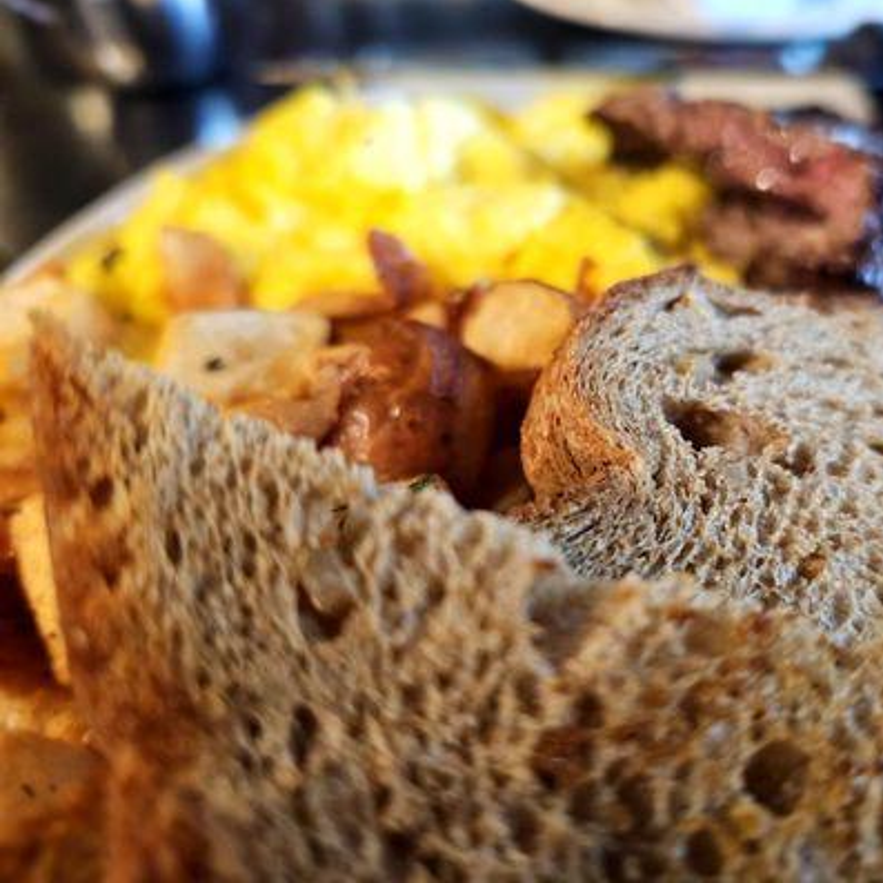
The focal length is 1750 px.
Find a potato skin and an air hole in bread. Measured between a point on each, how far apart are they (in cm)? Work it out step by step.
Potato skin: pixel (417, 403), depth: about 21.4 cm
Air hole in bread: pixel (721, 428), depth: about 20.8 cm
Gap across the image: about 3.7 cm
Depth gap = 21.4 - 20.8 = 0.6 cm
Straight-line distance = sqrt(gap across the image^2 + depth gap^2) = sqrt(3.7^2 + 0.6^2) = 3.7 cm
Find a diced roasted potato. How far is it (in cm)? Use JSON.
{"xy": [38, 581], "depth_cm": 20.3}
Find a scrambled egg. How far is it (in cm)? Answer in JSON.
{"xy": [405, 194], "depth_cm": 27.0}
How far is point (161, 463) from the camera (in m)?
0.163
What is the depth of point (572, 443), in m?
0.202
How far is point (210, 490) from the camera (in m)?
0.164
